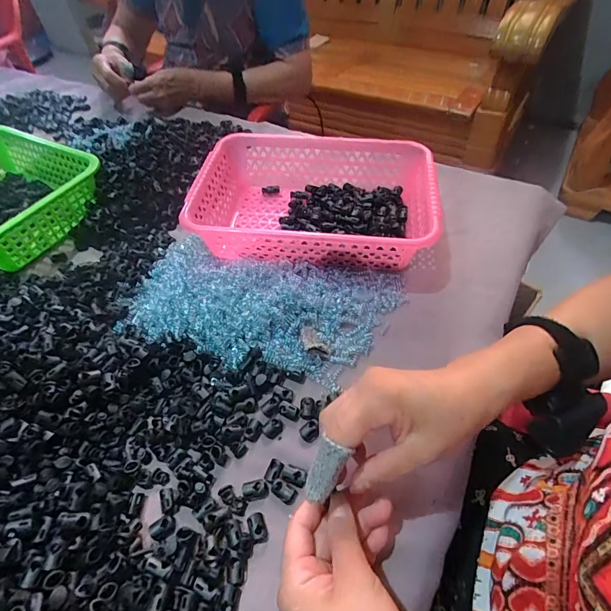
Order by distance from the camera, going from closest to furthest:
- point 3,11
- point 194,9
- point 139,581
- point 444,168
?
1. point 139,581
2. point 444,168
3. point 194,9
4. point 3,11

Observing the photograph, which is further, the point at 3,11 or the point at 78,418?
the point at 3,11

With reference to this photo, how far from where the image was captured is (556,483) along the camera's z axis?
1.037 feet

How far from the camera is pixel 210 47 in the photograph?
0.903 m

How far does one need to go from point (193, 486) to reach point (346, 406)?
0.544 feet

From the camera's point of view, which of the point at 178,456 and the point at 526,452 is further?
the point at 526,452

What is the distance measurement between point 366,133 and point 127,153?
42.20 inches

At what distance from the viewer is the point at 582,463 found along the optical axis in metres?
0.313

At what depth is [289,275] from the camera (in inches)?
18.90

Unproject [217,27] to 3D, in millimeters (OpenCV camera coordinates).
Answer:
(-203, -646, 896)

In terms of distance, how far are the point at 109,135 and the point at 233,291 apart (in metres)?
0.440

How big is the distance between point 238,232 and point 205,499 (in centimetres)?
27.9

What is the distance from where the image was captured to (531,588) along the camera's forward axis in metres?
0.269

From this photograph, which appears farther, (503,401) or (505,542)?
(505,542)

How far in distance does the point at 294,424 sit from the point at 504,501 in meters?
0.213

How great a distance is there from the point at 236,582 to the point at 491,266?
17.41 inches

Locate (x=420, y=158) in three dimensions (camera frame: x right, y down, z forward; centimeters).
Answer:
(16.3, -20.8, 54.8)

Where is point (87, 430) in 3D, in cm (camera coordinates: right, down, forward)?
(-20.5, 11.8, 36.3)

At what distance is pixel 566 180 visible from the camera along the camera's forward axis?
1.257 m

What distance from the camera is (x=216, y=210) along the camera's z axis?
0.543 metres

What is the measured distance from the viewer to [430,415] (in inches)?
10.15

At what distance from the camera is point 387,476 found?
264 millimetres

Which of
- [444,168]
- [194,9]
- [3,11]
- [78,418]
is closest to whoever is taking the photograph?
[78,418]
